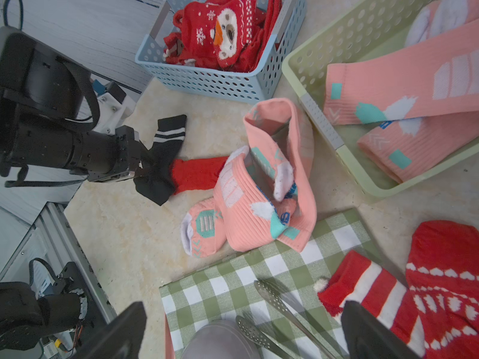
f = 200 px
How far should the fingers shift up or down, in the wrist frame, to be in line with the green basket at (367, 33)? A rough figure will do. up 15 centimeters
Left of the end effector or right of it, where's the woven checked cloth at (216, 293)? left
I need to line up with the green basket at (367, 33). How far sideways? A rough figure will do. right 17 centimeters
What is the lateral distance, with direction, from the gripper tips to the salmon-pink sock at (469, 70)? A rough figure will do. right 23 centimeters
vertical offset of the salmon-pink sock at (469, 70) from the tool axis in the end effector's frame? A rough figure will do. up 10 centimeters
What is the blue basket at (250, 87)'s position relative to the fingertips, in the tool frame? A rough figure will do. right 0 centimeters / up 8 centimeters / forward 29 centimeters
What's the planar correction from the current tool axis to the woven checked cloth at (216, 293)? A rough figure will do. left 5 centimeters / down 18 centimeters
